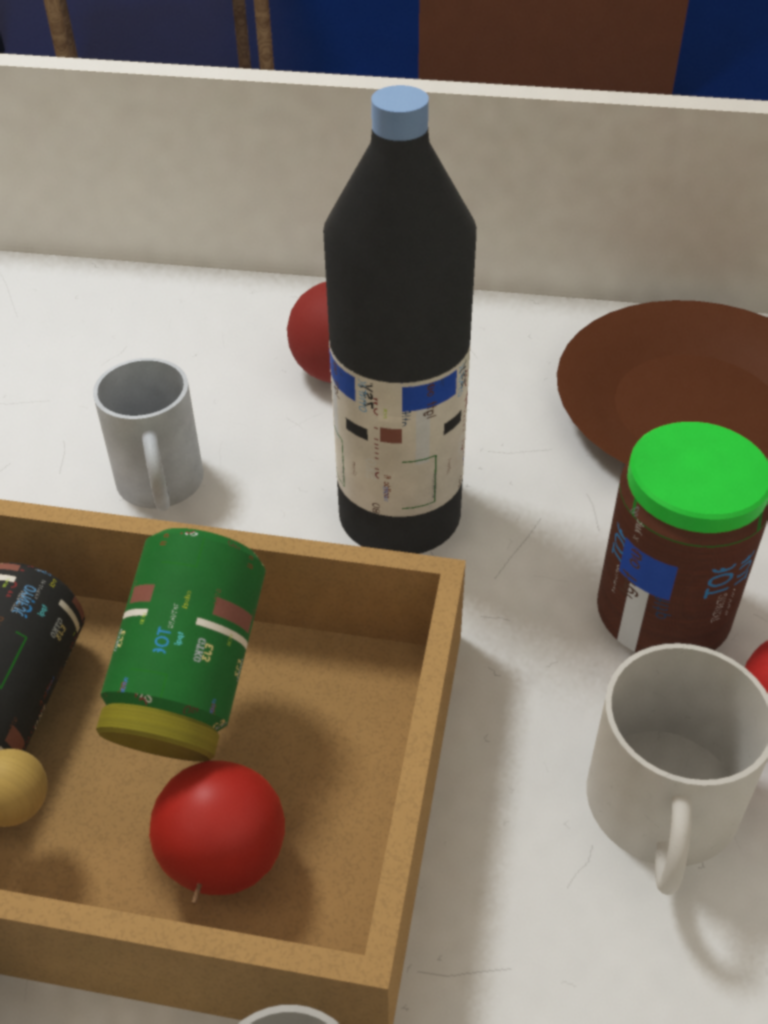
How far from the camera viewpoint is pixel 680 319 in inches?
37.33

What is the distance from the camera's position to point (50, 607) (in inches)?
26.83

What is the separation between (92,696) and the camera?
0.710m

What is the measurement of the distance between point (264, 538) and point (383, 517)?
9.7 cm

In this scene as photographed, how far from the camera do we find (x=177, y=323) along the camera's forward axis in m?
0.979

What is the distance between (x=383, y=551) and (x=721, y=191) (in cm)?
44.0

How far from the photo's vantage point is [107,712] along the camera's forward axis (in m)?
0.591

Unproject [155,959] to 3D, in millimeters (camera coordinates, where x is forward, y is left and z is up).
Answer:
(539, 108, -211)

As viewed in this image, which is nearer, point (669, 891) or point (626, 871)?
point (669, 891)

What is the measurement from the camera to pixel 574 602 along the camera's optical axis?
2.501 ft

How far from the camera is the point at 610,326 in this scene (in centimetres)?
93.7

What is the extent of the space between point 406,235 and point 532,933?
0.379 metres

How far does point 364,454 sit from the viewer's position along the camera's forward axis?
73.1 centimetres

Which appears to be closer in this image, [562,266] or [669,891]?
[669,891]

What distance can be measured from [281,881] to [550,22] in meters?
2.206

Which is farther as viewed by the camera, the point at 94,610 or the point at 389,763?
the point at 94,610

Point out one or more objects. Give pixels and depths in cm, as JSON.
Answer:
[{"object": "plate", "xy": [667, 373], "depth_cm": 92.0}, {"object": "mug", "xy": [682, 736], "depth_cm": 68.5}]

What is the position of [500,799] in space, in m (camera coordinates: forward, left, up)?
(0.661, -0.067, -0.166)
